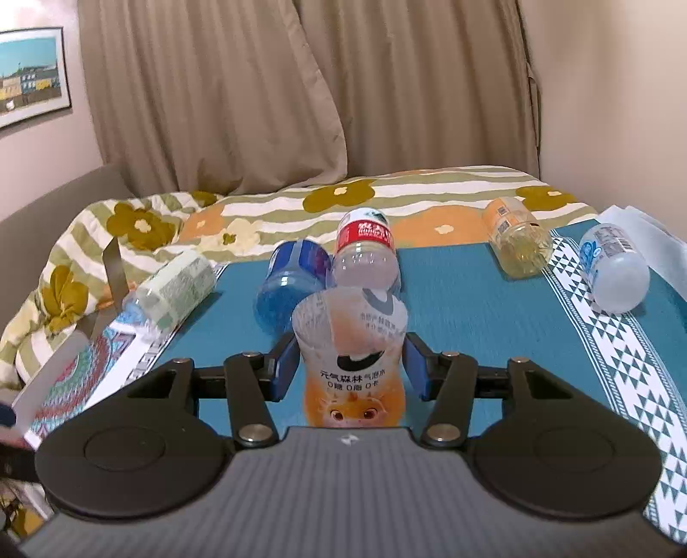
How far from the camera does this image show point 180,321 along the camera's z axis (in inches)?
12.16

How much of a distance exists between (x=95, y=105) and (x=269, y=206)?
131.1 cm

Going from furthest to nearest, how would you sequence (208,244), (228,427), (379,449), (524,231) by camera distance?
(208,244) → (524,231) → (228,427) → (379,449)

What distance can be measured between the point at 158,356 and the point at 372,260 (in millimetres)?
236

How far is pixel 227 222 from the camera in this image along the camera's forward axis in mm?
1137

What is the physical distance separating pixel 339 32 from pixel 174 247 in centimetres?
109.3

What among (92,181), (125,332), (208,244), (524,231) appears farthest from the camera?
(92,181)

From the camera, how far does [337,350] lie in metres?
0.112

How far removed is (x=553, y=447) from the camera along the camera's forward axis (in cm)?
4.5

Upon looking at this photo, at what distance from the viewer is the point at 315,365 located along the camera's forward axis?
0.118m

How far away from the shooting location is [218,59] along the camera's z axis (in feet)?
3.736

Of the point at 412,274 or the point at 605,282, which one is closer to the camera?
the point at 605,282

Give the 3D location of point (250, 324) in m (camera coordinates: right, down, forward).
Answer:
(-0.097, 0.057, 0.303)

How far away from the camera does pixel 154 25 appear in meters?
1.006

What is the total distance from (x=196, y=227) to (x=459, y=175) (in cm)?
103.3

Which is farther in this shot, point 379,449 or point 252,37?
point 252,37

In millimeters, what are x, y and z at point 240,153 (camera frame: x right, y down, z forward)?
(-512, -537, 1394)

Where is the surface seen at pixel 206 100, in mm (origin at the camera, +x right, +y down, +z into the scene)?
(-672, -789, 1263)

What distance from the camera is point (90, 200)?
1.107 meters

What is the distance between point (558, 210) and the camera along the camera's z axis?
73.5 cm

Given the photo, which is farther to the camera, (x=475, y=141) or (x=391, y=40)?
(x=475, y=141)

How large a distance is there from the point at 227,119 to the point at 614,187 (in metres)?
1.579

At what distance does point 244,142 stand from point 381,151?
0.632 m
